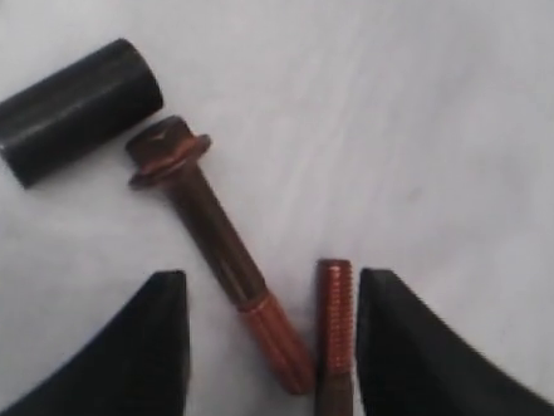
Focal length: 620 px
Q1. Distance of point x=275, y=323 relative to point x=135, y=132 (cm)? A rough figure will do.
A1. about 6 cm

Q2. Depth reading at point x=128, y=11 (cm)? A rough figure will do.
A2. about 14 cm

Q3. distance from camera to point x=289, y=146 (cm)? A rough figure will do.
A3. about 16 cm

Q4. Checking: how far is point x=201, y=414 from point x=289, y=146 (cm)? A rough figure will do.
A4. about 7 cm

